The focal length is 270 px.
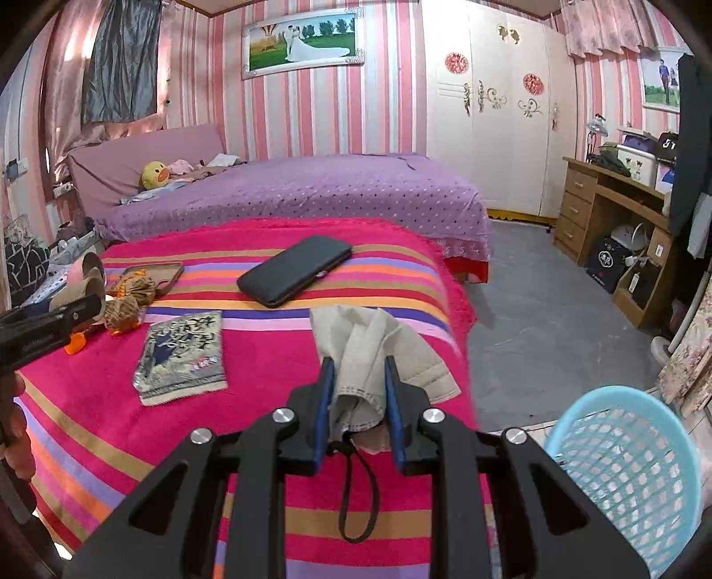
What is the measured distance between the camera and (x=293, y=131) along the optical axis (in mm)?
2530

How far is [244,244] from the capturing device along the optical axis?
417 millimetres

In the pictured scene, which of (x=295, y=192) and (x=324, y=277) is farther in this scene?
(x=295, y=192)

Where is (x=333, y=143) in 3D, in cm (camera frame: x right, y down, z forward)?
(-24.1, -157.2, 259.2)

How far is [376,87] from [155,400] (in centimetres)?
302.0

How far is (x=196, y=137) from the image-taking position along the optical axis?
6.959 feet

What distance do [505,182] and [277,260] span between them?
2450 mm

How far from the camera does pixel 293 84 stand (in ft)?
7.32

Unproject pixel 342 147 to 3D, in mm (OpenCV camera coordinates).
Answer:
(-151, -1531, 2606)

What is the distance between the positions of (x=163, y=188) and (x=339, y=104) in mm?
1904

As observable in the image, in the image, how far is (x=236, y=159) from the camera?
250.8 cm

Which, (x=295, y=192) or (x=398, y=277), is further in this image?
(x=295, y=192)

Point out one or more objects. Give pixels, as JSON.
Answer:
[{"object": "blue basket", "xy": [623, 467]}]

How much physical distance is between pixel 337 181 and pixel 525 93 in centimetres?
212.2

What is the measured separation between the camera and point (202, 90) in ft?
6.86

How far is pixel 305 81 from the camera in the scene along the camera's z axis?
2.21 metres

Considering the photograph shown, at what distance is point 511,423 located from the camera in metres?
0.65

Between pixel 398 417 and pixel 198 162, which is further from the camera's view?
pixel 198 162
